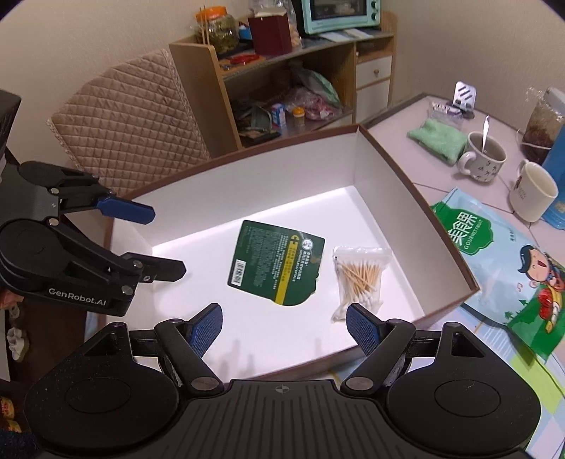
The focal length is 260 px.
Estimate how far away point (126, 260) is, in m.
0.144
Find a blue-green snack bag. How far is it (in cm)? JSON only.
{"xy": [501, 261], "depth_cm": 25.0}
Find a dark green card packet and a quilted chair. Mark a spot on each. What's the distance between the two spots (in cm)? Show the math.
Dark green card packet: pixel (277, 263), depth ≈ 32.8 cm
Quilted chair: pixel (130, 119), depth ≈ 66.2 cm
Gap in the image plane ≈ 62.7 cm
Depth gap = 66.2 - 32.8 = 33.4 cm
Straight-line distance = sqrt(gap in the image plane^2 + depth gap^2) = sqrt(62.7^2 + 33.4^2) = 71.0 cm
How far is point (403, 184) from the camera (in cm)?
25.6
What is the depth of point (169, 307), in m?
0.331
